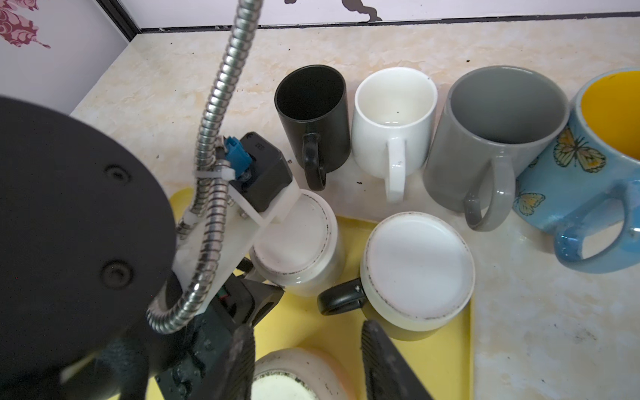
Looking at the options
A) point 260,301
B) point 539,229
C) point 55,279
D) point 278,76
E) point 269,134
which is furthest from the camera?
point 278,76

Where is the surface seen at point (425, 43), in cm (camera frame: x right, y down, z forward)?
(16.9, -23.6, 40.7)

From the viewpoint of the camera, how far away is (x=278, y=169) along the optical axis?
0.139m

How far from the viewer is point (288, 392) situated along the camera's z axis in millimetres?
160

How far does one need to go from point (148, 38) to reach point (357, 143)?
63.4 centimetres

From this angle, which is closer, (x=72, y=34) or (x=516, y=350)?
(x=516, y=350)

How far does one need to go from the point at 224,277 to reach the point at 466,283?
145 mm

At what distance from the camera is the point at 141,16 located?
60.8 centimetres

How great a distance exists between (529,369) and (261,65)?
0.522 metres

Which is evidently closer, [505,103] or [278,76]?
[505,103]

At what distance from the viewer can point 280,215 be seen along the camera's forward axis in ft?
0.522

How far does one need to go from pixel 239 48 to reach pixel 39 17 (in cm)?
75.1

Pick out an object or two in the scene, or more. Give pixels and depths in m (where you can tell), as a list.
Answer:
- black mug (311,107): 0.322 m
- grey mug (502,110): 0.239 m
- dark mug (418,265): 0.170 m
- upright white mug (394,107)
- blue butterfly mug (618,181)

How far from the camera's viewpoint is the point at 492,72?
0.219 m

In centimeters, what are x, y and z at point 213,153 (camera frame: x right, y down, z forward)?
(-4.9, -2.0, 11.1)

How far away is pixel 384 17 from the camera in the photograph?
473mm

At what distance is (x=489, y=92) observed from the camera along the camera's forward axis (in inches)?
9.05

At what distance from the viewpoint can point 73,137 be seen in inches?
2.61
